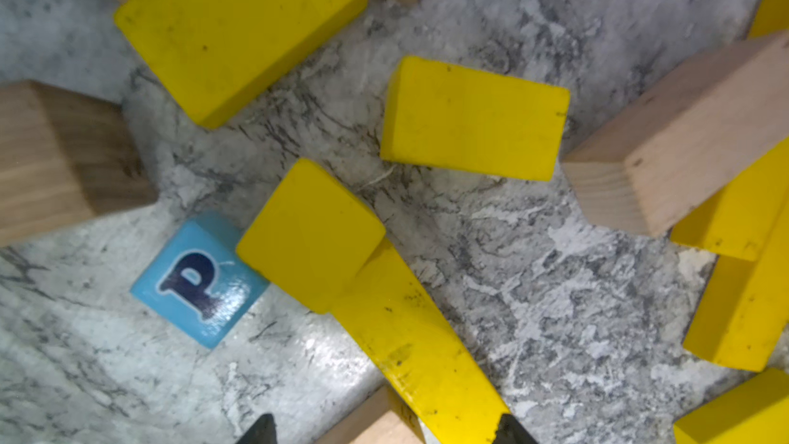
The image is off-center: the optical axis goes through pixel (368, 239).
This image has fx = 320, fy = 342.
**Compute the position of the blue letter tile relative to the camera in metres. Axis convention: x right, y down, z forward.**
[-0.052, 0.008, 0.092]

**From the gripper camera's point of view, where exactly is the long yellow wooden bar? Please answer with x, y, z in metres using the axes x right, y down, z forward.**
[0.010, 0.035, 0.114]

